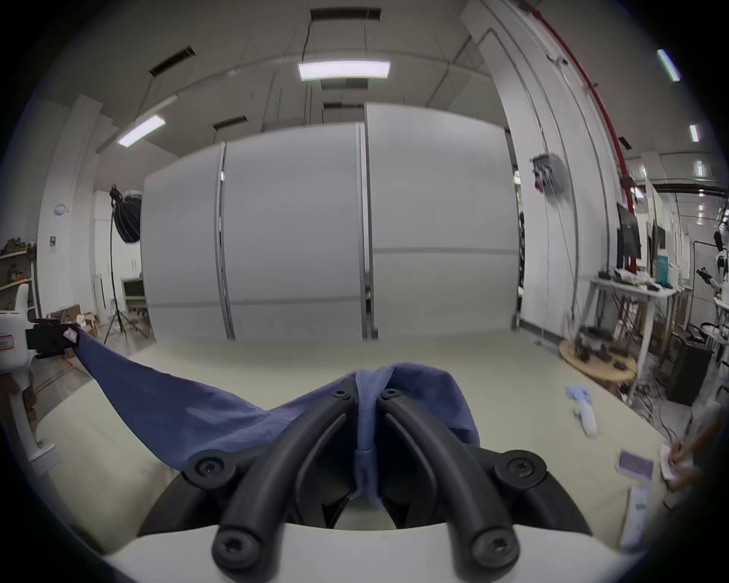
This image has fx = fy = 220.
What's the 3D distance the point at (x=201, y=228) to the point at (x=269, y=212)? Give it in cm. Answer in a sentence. In the real scene, the point at (x=201, y=228) and the point at (x=269, y=212) are separated by 57 cm, point to point.
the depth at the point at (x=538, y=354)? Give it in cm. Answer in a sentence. The camera is separated from the point at (x=538, y=354) by 71 cm.
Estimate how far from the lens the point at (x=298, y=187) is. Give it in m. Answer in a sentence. The distance from the camera to the point at (x=298, y=187) is 1.25 m.
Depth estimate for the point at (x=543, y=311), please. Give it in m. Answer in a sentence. The point at (x=543, y=311) lies at roughly 1.74 m from the camera.
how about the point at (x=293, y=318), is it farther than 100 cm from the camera yes
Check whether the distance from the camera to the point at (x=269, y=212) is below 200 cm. yes
